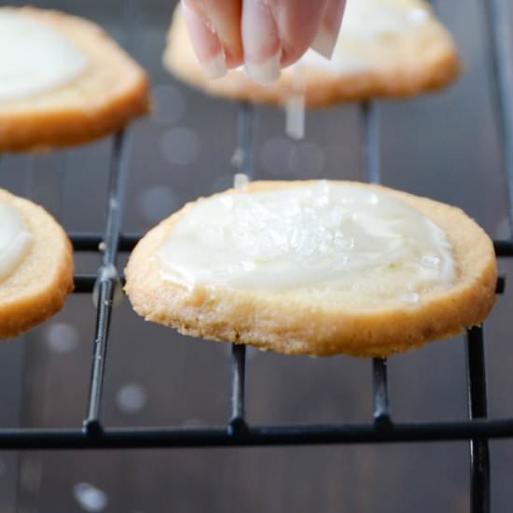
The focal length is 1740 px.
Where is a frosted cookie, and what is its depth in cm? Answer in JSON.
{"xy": [316, 270], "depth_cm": 27.8}
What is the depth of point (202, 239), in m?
0.288
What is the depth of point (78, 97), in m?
0.346
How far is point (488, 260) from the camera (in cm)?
28.7
